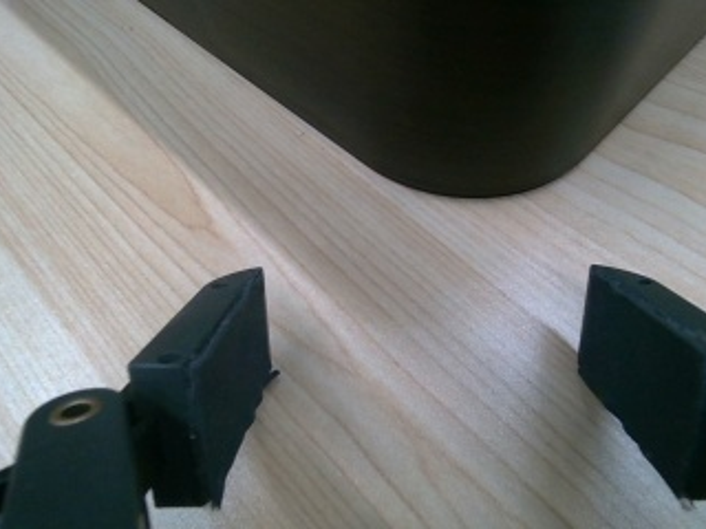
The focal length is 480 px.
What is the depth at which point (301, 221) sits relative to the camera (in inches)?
4.97

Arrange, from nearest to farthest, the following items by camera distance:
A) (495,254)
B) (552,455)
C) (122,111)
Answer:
(552,455) < (495,254) < (122,111)

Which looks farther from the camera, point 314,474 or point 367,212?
point 367,212

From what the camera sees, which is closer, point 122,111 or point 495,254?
point 495,254

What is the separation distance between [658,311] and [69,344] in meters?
0.119

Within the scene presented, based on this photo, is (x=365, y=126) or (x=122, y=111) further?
(x=122, y=111)

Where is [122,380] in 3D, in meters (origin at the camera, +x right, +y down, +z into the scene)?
(-0.050, 0.025, 0.108)

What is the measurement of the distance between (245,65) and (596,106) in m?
0.101

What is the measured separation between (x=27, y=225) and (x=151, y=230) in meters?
0.033

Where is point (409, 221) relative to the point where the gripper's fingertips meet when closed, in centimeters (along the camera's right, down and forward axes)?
(-0.2, -1.8, 1.3)

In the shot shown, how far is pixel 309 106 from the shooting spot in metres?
0.135

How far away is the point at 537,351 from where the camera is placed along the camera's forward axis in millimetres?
105

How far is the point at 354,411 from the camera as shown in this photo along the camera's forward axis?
0.332 feet

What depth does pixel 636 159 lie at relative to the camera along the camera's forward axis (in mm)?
130

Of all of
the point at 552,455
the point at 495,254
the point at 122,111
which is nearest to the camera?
the point at 552,455

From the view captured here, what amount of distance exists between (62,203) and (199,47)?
0.070m

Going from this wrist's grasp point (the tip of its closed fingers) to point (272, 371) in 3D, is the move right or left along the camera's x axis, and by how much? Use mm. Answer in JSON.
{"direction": "left", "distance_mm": 34}

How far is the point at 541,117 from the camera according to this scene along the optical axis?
0.102 metres

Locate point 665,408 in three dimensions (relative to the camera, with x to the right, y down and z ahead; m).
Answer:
(0.045, 0.021, 0.066)

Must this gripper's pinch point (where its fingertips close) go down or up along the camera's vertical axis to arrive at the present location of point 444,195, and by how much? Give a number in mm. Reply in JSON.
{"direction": "up", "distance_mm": 25}

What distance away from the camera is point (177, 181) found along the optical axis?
0.136m

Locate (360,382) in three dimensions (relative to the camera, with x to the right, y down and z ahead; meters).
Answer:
(0.002, 0.026, 0.104)

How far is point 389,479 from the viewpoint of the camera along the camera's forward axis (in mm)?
94

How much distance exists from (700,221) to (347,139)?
96mm

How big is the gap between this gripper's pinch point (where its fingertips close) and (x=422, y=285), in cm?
0.4

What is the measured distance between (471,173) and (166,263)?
7.9cm

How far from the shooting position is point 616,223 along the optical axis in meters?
0.120
